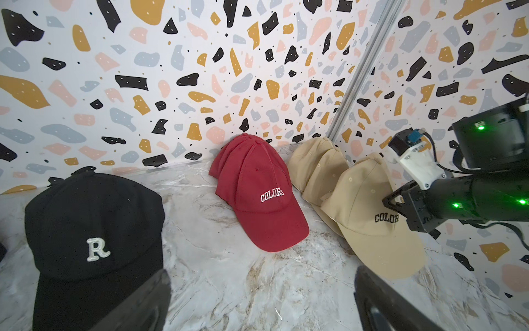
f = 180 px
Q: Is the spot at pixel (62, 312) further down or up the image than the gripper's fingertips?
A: down
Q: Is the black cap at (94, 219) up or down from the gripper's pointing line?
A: down
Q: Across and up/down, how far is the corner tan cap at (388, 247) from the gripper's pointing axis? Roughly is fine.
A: right 26 centimetres, down 21 centimetres
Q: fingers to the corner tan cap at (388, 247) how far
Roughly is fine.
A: approx. 40 centimetres
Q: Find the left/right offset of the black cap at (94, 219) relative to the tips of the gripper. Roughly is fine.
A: left 25 centimetres
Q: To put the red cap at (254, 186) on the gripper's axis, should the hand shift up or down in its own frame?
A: down
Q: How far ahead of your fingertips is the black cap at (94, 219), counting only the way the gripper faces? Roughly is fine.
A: approx. 16 centimetres
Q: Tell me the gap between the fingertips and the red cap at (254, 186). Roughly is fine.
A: approx. 31 centimetres
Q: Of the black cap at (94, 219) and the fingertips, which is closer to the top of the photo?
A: the black cap at (94, 219)
